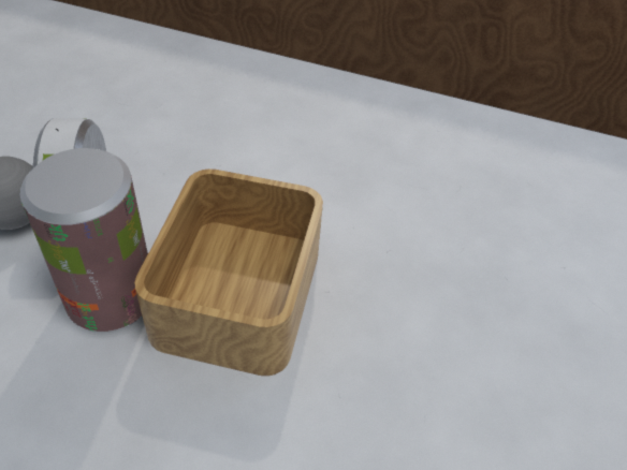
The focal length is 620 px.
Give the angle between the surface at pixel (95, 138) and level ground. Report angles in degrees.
90

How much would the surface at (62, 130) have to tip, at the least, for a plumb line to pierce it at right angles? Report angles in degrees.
2

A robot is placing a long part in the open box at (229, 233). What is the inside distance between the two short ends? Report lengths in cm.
12

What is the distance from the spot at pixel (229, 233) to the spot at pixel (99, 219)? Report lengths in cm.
16

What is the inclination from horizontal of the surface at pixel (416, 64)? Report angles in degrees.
90

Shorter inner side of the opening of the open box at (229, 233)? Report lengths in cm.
9

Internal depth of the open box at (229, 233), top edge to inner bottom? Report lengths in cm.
5

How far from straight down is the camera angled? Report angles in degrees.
42

